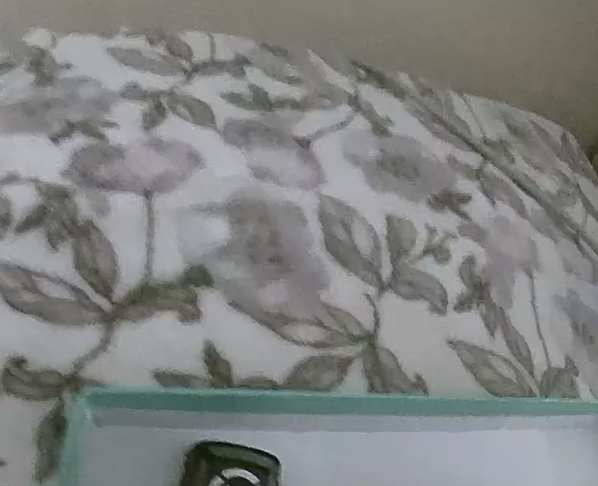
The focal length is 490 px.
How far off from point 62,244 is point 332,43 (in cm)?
30.2

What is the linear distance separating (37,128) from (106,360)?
149mm

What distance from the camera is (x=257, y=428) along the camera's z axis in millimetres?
167

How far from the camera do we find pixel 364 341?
21.4 centimetres

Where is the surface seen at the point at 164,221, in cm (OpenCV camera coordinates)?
(-6.0, -1.0, 21.8)

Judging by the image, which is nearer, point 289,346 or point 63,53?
point 289,346

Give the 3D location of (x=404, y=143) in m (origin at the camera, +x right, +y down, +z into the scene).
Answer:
(0.072, -0.067, 0.318)

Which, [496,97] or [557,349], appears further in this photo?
[496,97]

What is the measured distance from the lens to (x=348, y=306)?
0.222 metres

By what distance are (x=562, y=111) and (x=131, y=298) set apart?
0.493m

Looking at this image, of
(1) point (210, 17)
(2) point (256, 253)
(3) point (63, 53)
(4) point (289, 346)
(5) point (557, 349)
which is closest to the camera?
(4) point (289, 346)

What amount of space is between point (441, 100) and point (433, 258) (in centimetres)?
18.0

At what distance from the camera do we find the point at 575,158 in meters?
0.416

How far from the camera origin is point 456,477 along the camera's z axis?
183mm

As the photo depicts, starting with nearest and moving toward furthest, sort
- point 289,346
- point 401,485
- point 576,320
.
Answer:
point 401,485 → point 289,346 → point 576,320

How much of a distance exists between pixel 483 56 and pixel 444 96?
93 mm

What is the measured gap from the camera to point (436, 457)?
18.6 cm

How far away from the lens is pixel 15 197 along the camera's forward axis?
0.205 metres

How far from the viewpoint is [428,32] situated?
40.5 centimetres

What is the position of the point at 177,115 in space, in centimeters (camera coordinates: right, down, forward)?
(-6.5, -7.6, 27.3)

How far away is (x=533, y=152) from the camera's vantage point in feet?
1.263

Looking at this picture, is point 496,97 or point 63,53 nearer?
point 63,53

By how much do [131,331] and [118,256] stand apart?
0.035 m
